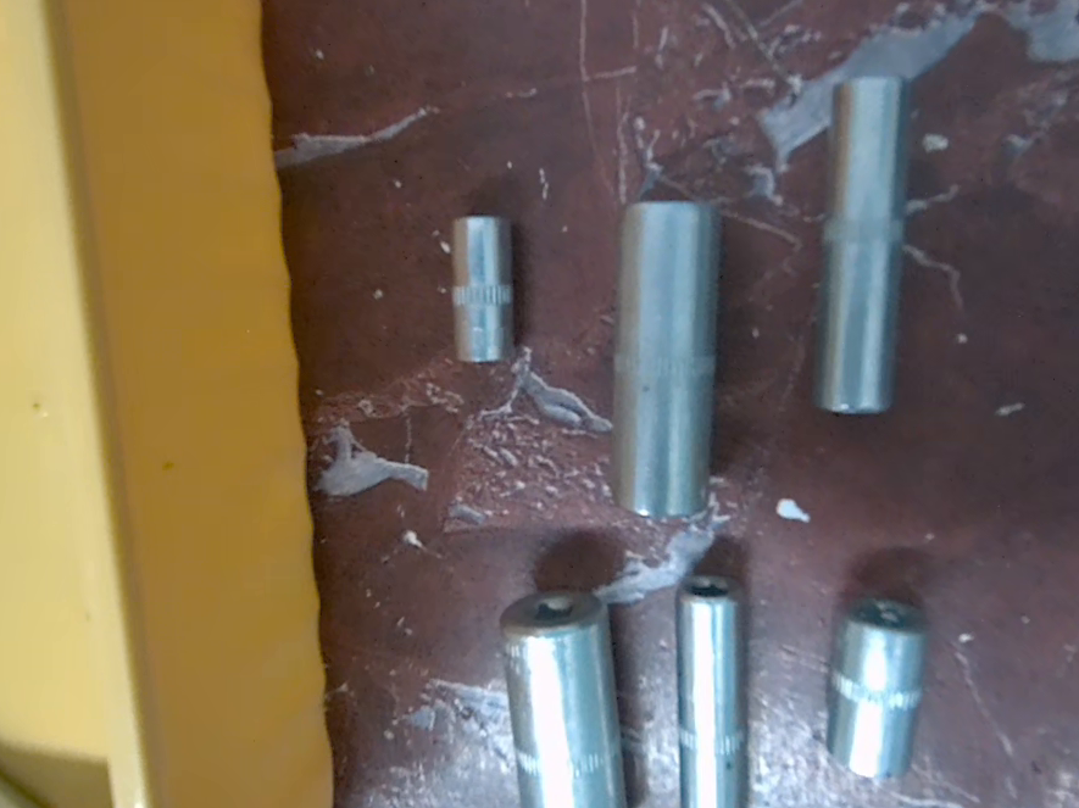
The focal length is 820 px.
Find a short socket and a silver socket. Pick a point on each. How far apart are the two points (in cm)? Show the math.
Short socket: pixel (884, 641), depth ~ 13.3 cm
Silver socket: pixel (551, 627), depth ~ 14.6 cm
Gap in the image plane ~ 5.4 cm
Depth gap = 14.6 - 13.3 = 1.3 cm
Straight-line distance = sqrt(gap in the image plane**2 + depth gap**2) = sqrt(5.4**2 + 1.3**2) = 5.6 cm
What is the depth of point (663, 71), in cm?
14.1
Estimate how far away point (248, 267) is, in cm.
14.9
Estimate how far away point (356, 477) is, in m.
0.172
